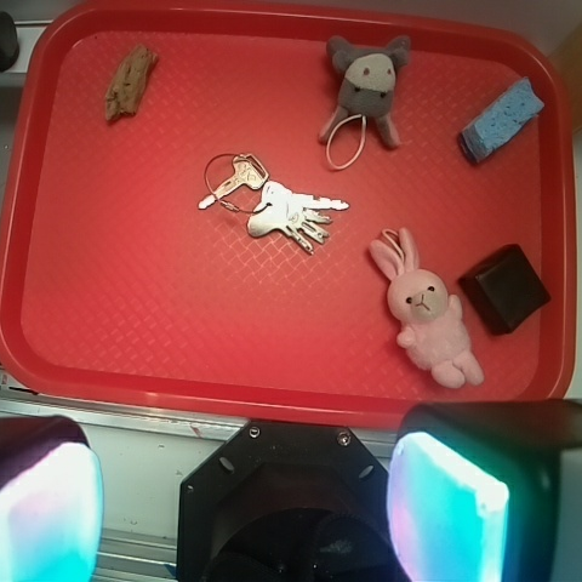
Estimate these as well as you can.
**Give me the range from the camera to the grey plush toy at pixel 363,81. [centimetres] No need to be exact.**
26 centimetres or so.

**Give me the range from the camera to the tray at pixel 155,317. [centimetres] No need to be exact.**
29 centimetres or so.

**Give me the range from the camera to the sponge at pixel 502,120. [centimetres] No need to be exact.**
27 centimetres or so.

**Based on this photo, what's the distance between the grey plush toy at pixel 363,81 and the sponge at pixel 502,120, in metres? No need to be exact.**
0.11 metres or so.

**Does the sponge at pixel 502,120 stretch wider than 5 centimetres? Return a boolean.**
false

